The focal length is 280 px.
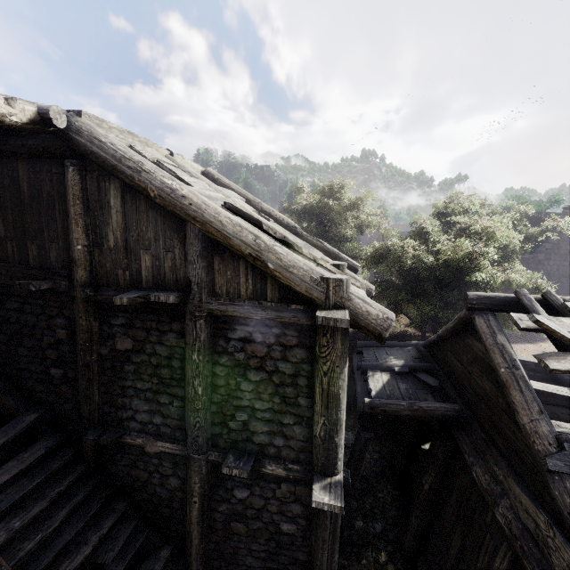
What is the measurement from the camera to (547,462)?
406 cm

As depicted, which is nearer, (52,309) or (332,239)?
(52,309)

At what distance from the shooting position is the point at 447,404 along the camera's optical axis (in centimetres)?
714

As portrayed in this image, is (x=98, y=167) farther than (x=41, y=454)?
No

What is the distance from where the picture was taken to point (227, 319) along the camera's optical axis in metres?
5.09

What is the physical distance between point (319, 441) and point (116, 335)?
4288 mm

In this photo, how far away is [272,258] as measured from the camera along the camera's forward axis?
15.2ft

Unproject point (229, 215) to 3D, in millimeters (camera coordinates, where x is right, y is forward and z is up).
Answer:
(-948, 4855, 1176)

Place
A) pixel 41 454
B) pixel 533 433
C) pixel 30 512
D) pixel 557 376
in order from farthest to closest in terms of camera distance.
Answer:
pixel 557 376 > pixel 41 454 > pixel 30 512 > pixel 533 433

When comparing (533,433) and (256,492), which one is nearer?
(533,433)

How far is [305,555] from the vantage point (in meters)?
5.44

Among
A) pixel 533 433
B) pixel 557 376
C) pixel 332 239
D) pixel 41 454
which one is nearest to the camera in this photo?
pixel 533 433

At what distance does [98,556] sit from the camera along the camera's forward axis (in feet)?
17.0

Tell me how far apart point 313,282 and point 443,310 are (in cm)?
1012

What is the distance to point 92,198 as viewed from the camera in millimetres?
5199

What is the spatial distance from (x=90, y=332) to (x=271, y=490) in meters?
4.56

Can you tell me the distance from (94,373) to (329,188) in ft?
57.5

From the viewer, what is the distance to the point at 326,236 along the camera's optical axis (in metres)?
19.5

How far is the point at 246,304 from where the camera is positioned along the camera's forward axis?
16.1 feet

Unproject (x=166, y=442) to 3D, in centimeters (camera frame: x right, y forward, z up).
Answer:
(-229, 554, -305)

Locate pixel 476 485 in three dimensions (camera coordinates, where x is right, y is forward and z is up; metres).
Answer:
(3.92, 5.83, -4.11)

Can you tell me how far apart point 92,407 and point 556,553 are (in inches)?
310

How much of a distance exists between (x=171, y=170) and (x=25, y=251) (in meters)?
3.30
